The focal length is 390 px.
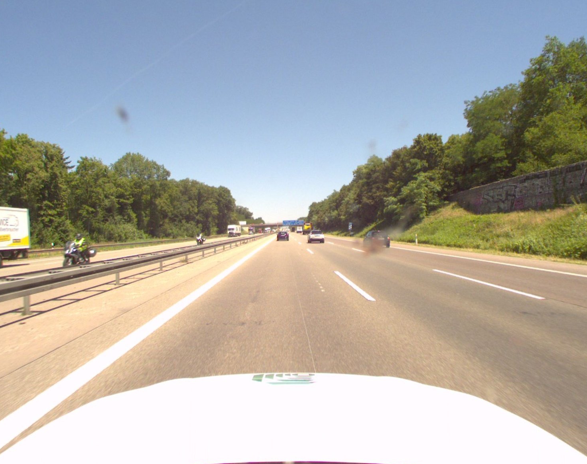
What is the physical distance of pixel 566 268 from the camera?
48.8 feet

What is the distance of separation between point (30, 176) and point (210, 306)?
6554cm

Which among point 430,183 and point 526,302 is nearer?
point 526,302

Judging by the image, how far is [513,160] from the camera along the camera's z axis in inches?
1747

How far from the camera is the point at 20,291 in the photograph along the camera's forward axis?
6436 millimetres

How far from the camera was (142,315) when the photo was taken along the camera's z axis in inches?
275

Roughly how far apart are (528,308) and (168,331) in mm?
6531

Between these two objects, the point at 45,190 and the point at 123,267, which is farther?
the point at 45,190

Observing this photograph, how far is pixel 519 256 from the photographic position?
20.9m

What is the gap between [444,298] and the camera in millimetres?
8754

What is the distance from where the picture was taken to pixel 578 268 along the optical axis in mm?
14715

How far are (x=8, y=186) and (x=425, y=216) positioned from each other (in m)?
61.3

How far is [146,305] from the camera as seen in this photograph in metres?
7.94

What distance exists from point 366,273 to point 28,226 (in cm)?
2260

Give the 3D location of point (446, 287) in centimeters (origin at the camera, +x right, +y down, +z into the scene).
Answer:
(395, 142, 1020)

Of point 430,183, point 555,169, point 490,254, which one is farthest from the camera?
point 430,183

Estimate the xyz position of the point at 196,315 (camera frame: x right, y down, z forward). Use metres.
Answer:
(-1.80, 1.50, 7.02)

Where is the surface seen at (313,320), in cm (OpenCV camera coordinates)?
(33, 147, 653)

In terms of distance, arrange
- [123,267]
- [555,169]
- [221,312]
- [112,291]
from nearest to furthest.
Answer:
[221,312] → [112,291] → [123,267] → [555,169]

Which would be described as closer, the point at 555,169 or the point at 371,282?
the point at 371,282

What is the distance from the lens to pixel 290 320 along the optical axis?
6.57 metres

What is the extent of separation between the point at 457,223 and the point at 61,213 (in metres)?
65.6

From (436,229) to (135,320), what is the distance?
40.7 meters
